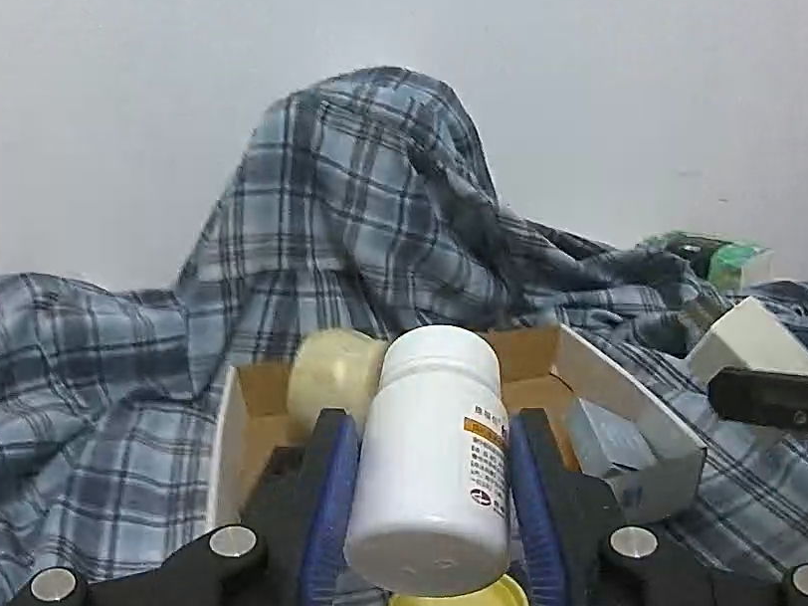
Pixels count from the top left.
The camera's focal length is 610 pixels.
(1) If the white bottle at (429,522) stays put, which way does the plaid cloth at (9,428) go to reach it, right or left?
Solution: Right
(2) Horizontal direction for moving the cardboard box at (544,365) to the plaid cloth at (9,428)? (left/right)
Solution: Left
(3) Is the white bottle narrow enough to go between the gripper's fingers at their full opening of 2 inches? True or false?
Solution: True
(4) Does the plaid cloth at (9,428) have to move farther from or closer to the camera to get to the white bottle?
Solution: Closer
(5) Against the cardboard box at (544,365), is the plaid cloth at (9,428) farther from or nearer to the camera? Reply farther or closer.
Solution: Closer
